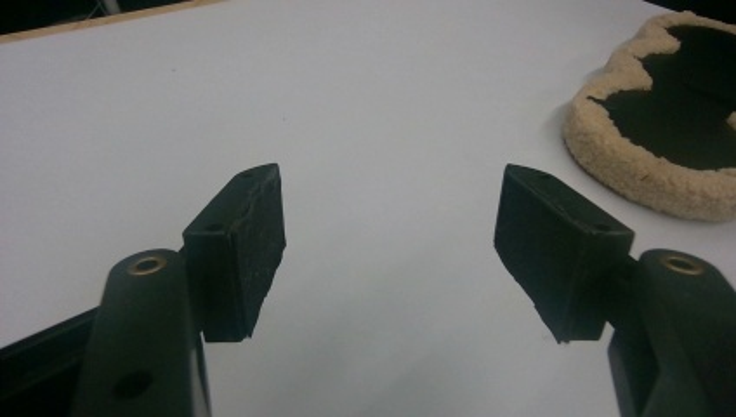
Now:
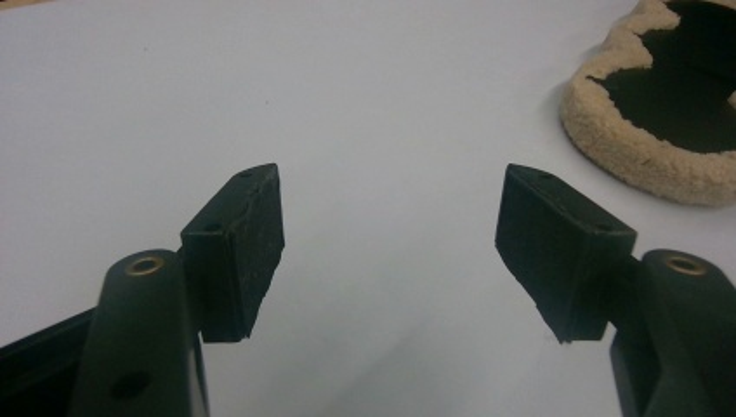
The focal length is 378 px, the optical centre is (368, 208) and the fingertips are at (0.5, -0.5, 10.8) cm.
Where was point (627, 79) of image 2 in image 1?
[627, 99]
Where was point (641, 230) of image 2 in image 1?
[638, 231]
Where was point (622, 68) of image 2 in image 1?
[622, 89]
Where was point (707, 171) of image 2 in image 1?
[703, 186]
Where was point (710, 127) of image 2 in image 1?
[708, 146]
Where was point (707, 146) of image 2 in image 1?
[704, 164]
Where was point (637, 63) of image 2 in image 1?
[637, 85]
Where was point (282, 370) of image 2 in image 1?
[283, 374]
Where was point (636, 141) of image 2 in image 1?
[634, 158]
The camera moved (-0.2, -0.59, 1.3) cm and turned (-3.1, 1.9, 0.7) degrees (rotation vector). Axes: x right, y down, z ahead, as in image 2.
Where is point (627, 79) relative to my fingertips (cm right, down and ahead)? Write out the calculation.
Match in image 1: (627, 99)
Lens distortion: small
Without the rotation = (627, 99) rotated by (3.1, -1.9, -0.7) degrees = (612, 76)
Parallax in x = 612 - 627 = -15 px
Pixels from centre = 612 - 368 = 244 px
Depth = (focal length · move right - pixels from centre · move ahead) / parallax = (378 · (-0.2) - 244 · 1.3) / (-15) = (-75.6 - 317.2) / (-15) = -392.8 / (-15) = 26.2 cm
Right of the camera ≈ 18.2 cm
Down from the camera ≈ -9.1 cm
From the fingertips = (right, down, depth) - fingertips = (18.2, -9.1, 26.2) - (0.5, -0.5, 10.8) = (17.7, -8.6, 15.4) cm
Is that point where the fingertips would close? no
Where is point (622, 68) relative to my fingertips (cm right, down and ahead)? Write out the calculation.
Match in image 1: (622, 89)
Lens distortion: small
Without the rotation = (622, 89) rotated by (3.1, -1.9, -0.7) degrees = (607, 66)
Parallax in x = 607 - 622 = -15 px
Pixels from centre = 607 - 368 = 239 px
Depth = (focal length · move right - pixels from centre · move ahead) / parallax = (378 · (-0.2) - 239 · 1.3) / (-15) = (-75.6 - 310.7) / (-15) = -386.3 / (-15) = 25.8 cm
Right of the camera ≈ 17.5 cm
Down from the camera ≈ -9.7 cm
From the fingertips = (right, down, depth) - fingertips = (17.5, -9.7, 25.8) - (0.5, -0.5, 10.8) = (17.0, -9.2, 15.0) cm
Is that point where the fingertips would close? no
